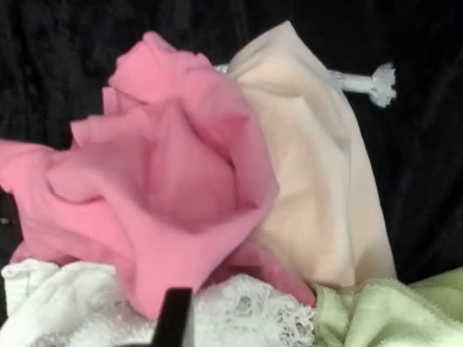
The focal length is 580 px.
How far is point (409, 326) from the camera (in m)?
0.333
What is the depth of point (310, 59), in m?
0.345
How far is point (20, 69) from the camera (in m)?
0.375
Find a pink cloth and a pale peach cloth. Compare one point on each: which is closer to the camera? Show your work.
Pink cloth: pixel (149, 200), depth ≈ 26.5 cm
Pale peach cloth: pixel (321, 232), depth ≈ 32.7 cm
Compare the depths: 26.5 < 32.7
Closer to the camera: pink cloth
